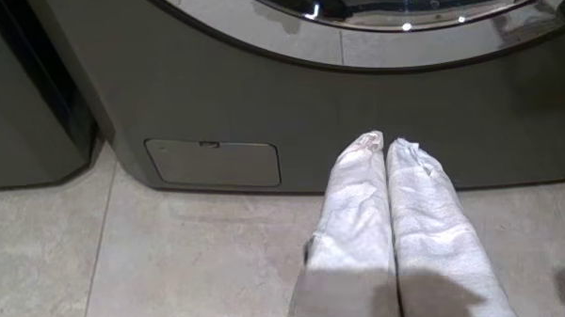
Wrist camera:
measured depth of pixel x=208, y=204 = 35 inches
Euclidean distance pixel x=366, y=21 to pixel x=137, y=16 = 8 inches
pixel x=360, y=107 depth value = 27 inches
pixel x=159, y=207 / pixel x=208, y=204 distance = 3 inches
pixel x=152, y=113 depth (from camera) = 28 inches
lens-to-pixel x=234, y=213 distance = 34 inches
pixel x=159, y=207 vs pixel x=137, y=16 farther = Pixel x=159, y=207
